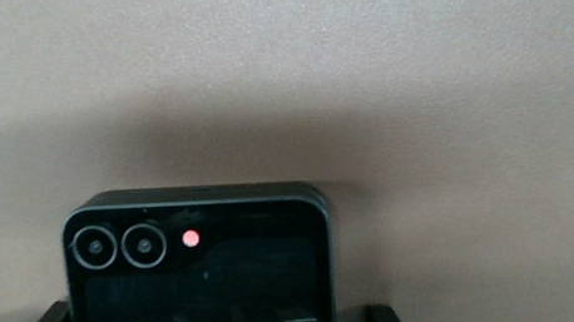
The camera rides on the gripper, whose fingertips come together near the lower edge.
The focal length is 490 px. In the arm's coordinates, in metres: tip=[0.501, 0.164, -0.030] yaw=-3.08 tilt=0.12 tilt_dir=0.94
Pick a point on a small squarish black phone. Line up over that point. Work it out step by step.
Small squarish black phone: at (201, 307)
Going straight down, the gripper lands at: (224, 314)
Offset right in the image ≈ -0.001 m
Offset up in the image ≈ 0.023 m
Image right, in the arm's axes = (cos(yaw), sin(yaw)) = (cos(-3.08), sin(-3.08)) = (-0.998, -0.062)
Image up, in the arm's axes = (-sin(yaw), cos(yaw)) = (0.062, -0.998)
Move = offset right * image right + offset up * image up = -0.001 * (-0.998, -0.062) + 0.023 * (0.062, -0.998) = (0.002, -0.023) m
Target = tip + move = (0.501, 0.164) + (0.002, -0.023) = (0.503, 0.141) m
Distance to move = sqrt(0.002^2 + (-0.023)^2) = 0.023 m
Lined up already (within 0.02 m)? 0.023 >= 0.02, so no
